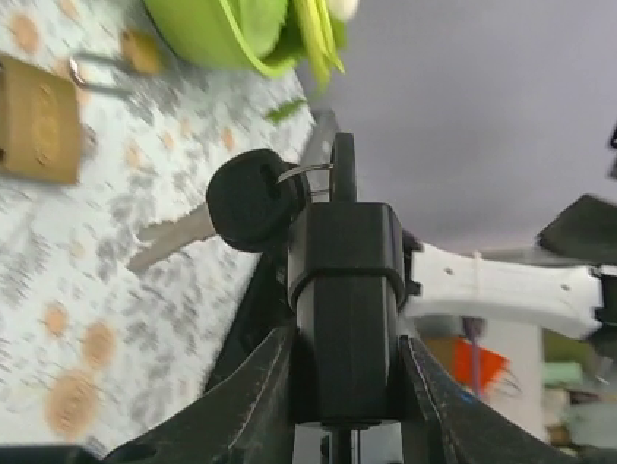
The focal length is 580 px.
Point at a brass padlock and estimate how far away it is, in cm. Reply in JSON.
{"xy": [34, 114], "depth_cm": 32.4}
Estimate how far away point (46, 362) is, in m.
0.339
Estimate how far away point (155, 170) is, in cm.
44.6
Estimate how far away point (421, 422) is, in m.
0.089
